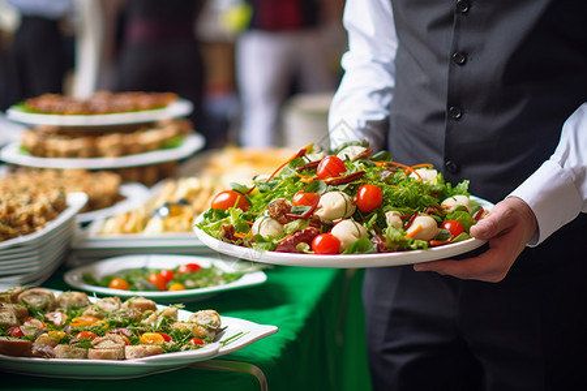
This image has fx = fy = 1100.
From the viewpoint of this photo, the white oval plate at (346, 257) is 1.20 metres away.
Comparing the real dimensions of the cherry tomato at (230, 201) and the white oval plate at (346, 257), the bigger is the white oval plate.
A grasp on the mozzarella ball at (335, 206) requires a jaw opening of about 0.05 metres.
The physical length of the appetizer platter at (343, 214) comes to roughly 0.35 metres.
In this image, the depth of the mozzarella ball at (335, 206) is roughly 1.30 metres.
